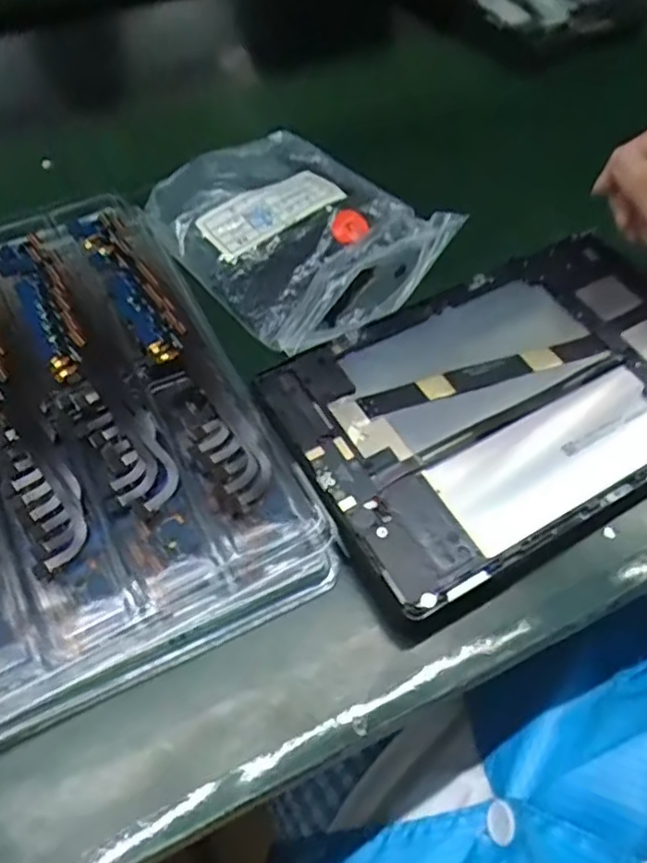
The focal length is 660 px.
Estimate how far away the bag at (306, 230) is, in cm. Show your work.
Opposite edges: (158, 182), (406, 301)
Real size ≈ 17.5 cm
Size in the image = √((406 - 158)² + (301 - 182)²) = 275 px
Depth = focal length × real size / size in the image = 660 × 17.5 / 275 = 42.0 cm
